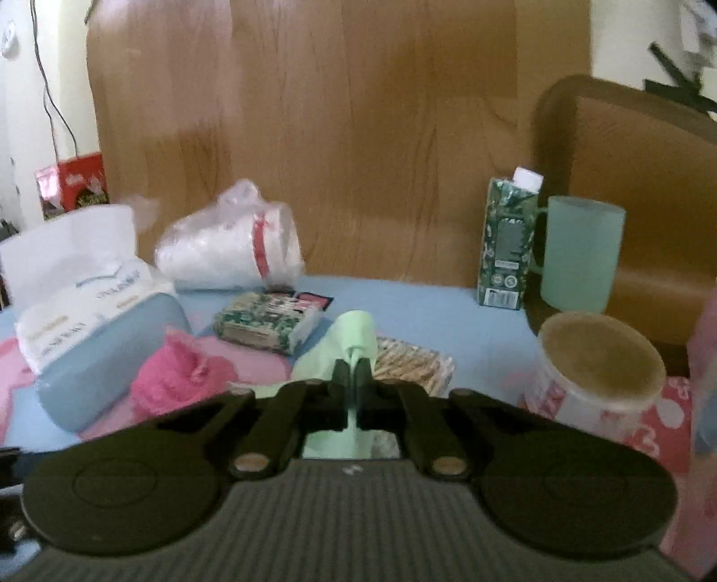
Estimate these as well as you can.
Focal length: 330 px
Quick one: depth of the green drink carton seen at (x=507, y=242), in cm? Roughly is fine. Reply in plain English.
The image puts the green drink carton seen at (x=507, y=242) at a depth of 27 cm.
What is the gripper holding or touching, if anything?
Apparently a pale green cloth
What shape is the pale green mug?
The mug is cylindrical.
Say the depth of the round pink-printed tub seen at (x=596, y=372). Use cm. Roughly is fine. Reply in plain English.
The round pink-printed tub seen at (x=596, y=372) is at a depth of 13 cm.
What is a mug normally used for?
Drinking beverages
